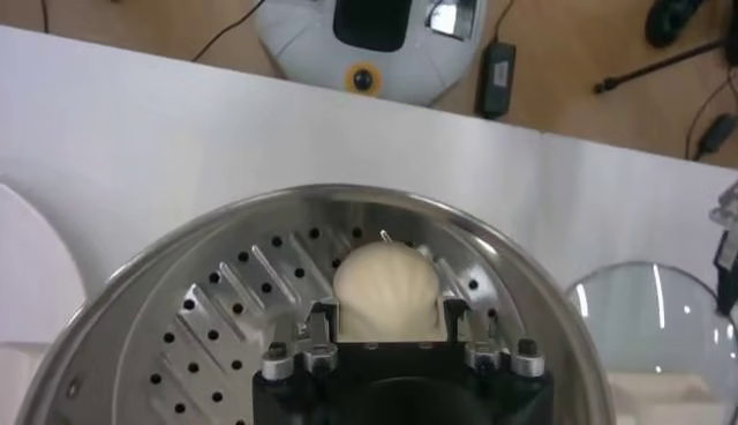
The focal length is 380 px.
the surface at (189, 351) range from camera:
9.6 inches
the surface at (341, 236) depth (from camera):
9.9 inches
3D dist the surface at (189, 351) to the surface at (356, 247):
5.0 inches
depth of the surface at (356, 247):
9.9 inches
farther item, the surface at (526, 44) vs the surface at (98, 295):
The surface at (526, 44)
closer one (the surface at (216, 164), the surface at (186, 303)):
The surface at (186, 303)
